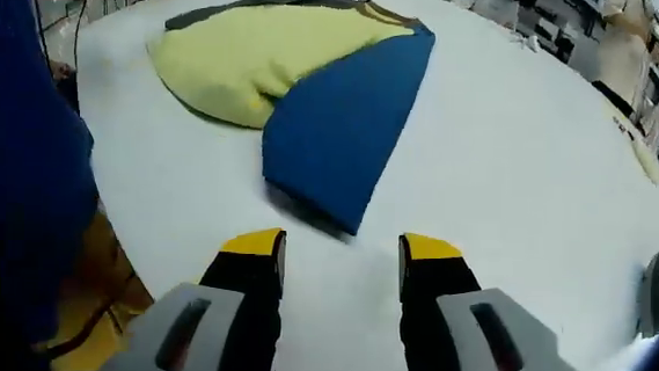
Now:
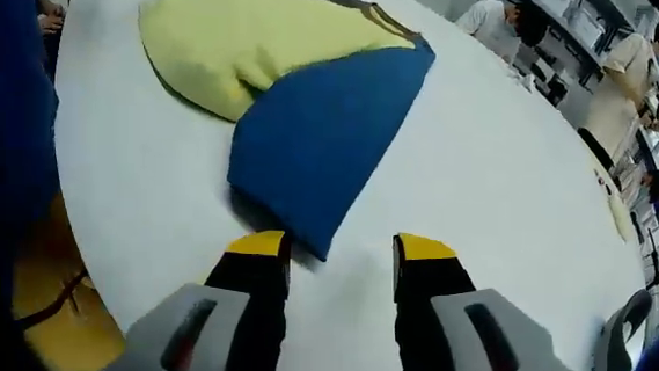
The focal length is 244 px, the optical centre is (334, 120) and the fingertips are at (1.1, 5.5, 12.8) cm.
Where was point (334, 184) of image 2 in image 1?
[357, 164]
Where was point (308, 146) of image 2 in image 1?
[329, 133]
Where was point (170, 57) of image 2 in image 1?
[190, 84]
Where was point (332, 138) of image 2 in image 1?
[349, 124]
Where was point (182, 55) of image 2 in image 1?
[201, 80]
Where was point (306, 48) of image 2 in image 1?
[312, 53]
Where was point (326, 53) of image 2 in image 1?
[331, 55]
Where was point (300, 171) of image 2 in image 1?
[325, 155]
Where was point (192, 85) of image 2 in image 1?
[217, 104]
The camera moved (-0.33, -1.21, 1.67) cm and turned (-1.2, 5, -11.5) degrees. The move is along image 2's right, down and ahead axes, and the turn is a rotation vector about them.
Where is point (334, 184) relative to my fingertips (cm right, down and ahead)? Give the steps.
In image 1: (357, 164)
Lens distortion: small
With the camera's turn undone = (357, 164) rotated by (1.2, -5, 11.5) degrees = (327, 160)
Disparity in y = 160 - 184 = -24 px
Pixels from centre = 160 - 120 = 40 px
Depth = (focal length * move down - pixels from centre * move ahead) / disparity = (244 * (-1.21) - 40 * 1.67) / (-24) = (-295.24 - 66.8) / (-24) = -362.04 / (-24) = 15.1 cm
Right of the camera = (x - centre x) * depth / focal length = (334 - 334) * 15.1 / 244 = 0.0 cm
Down from the camera = (y - centre y) * depth / focal length = (184 - 120) * 15.1 / 244 = 4.0 cm
Offset = (right, down, depth) - fingertips = (0.0, 4.0, 15.1) - (1.1, 5.5, 12.8) = (-1.1, -1.5, 2.3) cm
Between the fingers? no
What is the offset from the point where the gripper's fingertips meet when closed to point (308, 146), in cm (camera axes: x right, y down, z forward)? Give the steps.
In image 1: (329, 133)
Lens distortion: small
With the camera's turn undone = (329, 133) rotated by (1.2, -5, 11.5) degrees = (306, 125)
Disparity in y = 125 - 146 = -21 px
Pixels from centre = 125 - 120 = 5 px
Depth = (focal length * move down - pixels from centre * move ahead) / disparity = (244 * (-1.21) - 5 * 1.67) / (-21) = (-295.24 - 8.35) / (-21) = -303.59 / (-21) = 14.5 cm
Right of the camera = (x - centre x) * depth / focal length = (308 - 334) * 14.5 / 244 = -1.5 cm
Down from the camera = (y - centre y) * depth / focal length = (146 - 120) * 14.5 / 244 = 1.5 cm
Offset = (right, down, depth) - fingertips = (-1.5, 1.5, 14.5) - (1.1, 5.5, 12.8) = (-2.6, -4.0, 1.7) cm
Between the fingers? no
